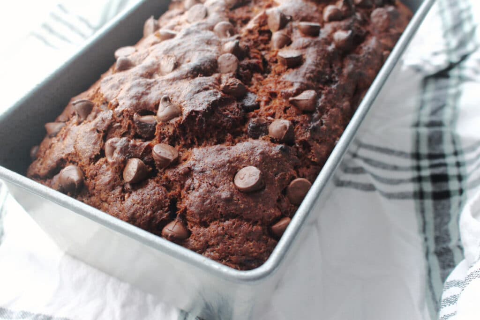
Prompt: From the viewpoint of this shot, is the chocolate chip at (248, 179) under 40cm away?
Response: yes

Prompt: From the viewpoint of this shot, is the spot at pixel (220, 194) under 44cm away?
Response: yes

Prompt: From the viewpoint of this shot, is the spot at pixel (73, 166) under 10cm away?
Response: no

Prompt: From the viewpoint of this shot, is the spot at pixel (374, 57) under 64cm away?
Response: yes

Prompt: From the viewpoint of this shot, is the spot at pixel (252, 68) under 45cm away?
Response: yes

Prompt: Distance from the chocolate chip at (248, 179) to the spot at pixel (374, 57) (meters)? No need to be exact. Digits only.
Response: 0.09

